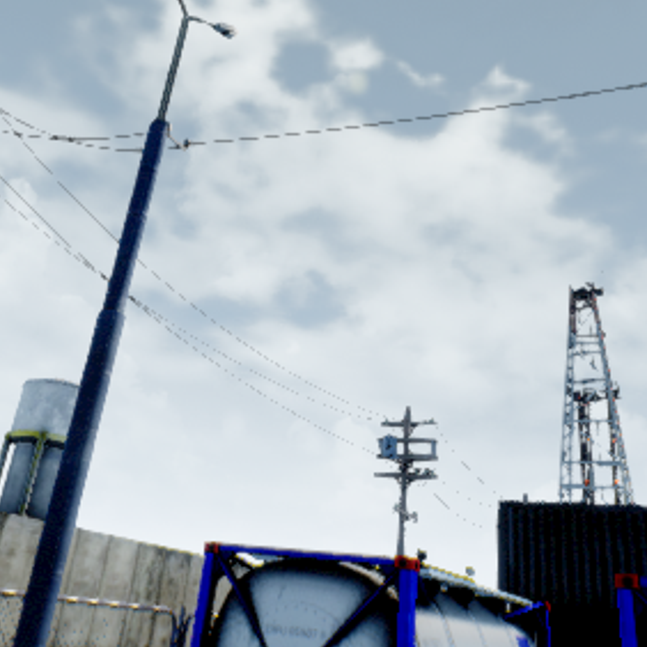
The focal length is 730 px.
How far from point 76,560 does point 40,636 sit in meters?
13.3

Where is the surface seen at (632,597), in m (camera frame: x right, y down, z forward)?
(3.05, 2.66, 7.81)

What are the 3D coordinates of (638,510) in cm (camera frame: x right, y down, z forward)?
(864, 500, 2130)

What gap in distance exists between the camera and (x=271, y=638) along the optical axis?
30.9 ft

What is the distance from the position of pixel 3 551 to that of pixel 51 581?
38.4ft

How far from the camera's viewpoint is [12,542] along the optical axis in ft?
58.9

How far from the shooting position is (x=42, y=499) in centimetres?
4090

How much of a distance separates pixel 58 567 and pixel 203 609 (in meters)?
3.00

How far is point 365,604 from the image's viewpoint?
9.03 m

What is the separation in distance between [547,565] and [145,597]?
11.4 m

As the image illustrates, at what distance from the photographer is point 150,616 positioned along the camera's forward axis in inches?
866

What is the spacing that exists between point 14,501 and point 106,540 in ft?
74.7

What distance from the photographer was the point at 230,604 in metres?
10.1

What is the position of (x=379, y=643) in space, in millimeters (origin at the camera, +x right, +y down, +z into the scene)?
(622, 3589, 8968)

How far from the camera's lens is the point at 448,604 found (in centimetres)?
1107

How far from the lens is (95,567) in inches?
796

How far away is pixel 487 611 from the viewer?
12709 mm
